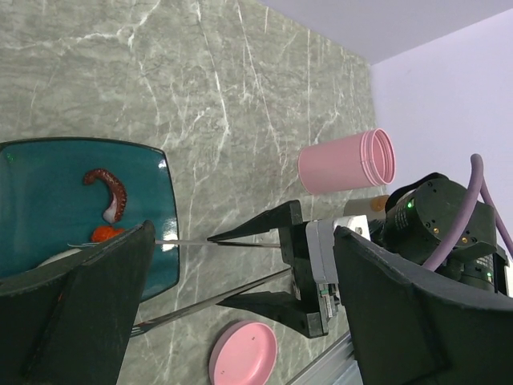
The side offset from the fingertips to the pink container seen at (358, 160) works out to 182 millimetres to the right.
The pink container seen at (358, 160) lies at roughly 546 millimetres from the camera.
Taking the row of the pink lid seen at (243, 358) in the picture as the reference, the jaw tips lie above it.
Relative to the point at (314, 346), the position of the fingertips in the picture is higher.
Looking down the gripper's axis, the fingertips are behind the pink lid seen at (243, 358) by 25 millimetres.
